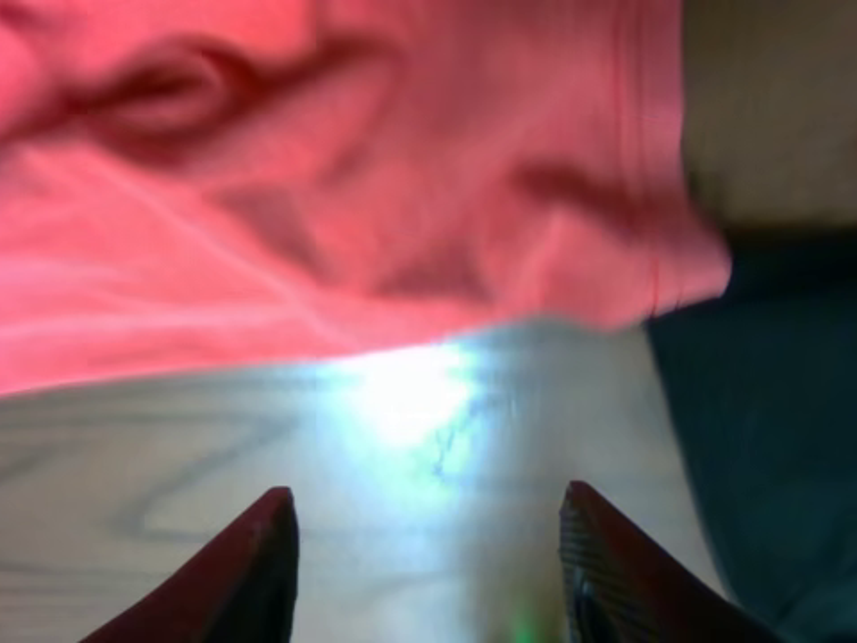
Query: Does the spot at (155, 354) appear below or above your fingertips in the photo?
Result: Above.
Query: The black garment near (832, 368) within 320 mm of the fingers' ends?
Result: Yes.
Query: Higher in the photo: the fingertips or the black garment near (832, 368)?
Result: The black garment near (832, 368).
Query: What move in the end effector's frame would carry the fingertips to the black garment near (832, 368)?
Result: Right 135 mm / down 23 mm / forward 96 mm.
